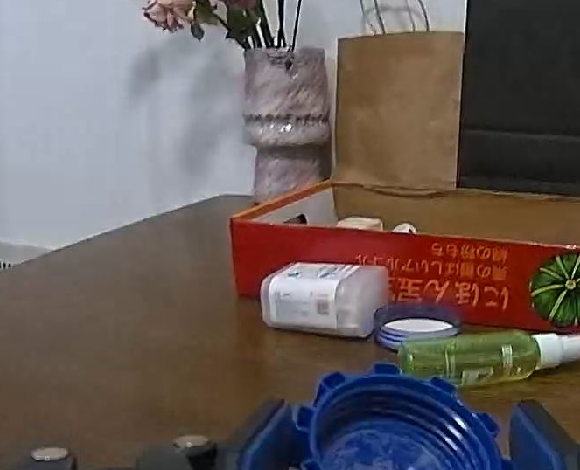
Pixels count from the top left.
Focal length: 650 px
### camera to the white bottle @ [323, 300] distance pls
~0.470 meters.

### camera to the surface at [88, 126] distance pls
~1.298 meters.

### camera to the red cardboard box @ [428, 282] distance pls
~0.501 meters.

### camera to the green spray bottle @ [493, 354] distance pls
~0.382 meters.

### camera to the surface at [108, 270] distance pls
~0.689 meters.

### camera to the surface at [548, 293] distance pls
~0.460 meters.

